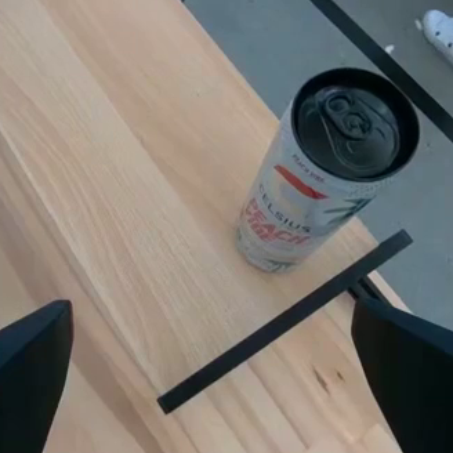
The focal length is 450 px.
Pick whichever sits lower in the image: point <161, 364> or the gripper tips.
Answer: Point <161, 364> is lower in the image.
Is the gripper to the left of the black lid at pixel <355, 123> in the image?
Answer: yep
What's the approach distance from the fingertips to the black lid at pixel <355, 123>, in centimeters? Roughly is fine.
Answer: 10 cm or so.
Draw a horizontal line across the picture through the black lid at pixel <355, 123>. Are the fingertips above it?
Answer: Nope.
